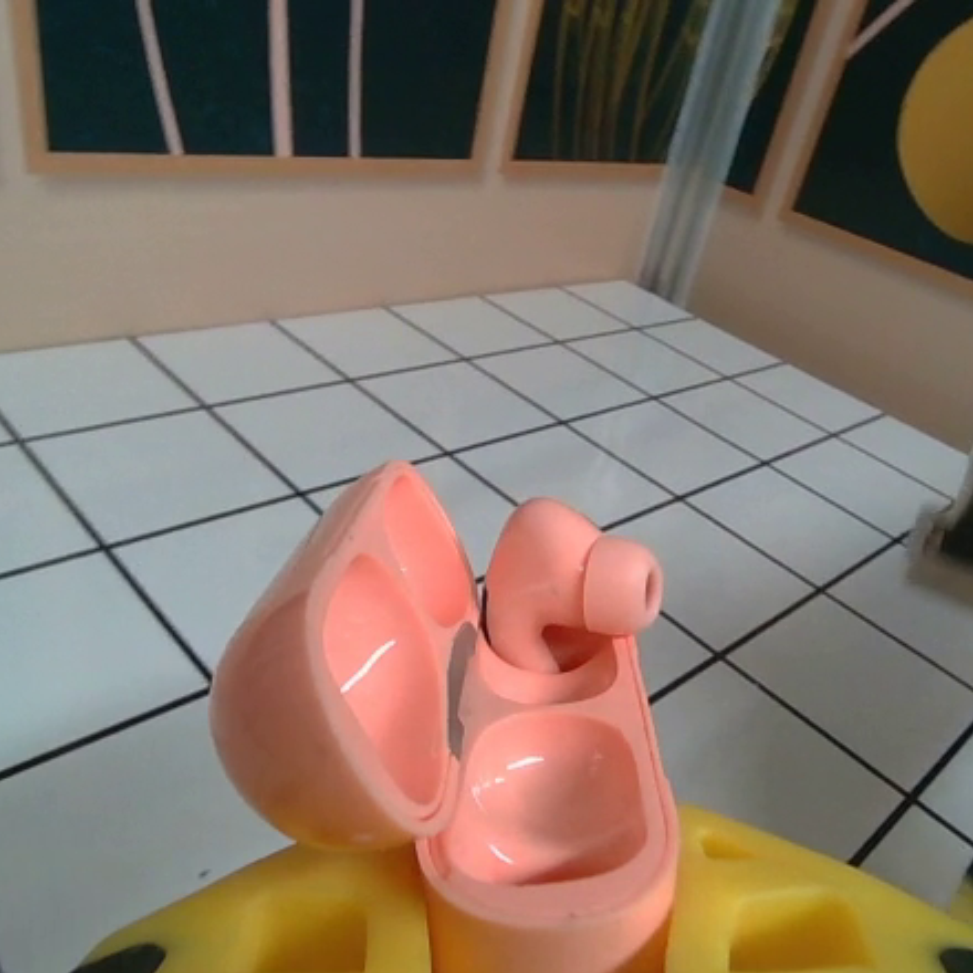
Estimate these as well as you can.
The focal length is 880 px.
Prompt: In terms of the image's left and right, which way does the lid go to reach the salmon-pink charging case @ (542,830)?
Response: right

Prompt: Reply with right or left: which side of the lid is the salmon-pink earbud on in the image?
Response: right

Prompt: The lid stays put; to reach it, must the salmon-pink earbud move farther from the camera or closer to it?
Response: closer

Prompt: Take the salmon-pink earbud as the reference point: in the frame, is the salmon-pink charging case @ (542,830) up or down from it?
Response: down

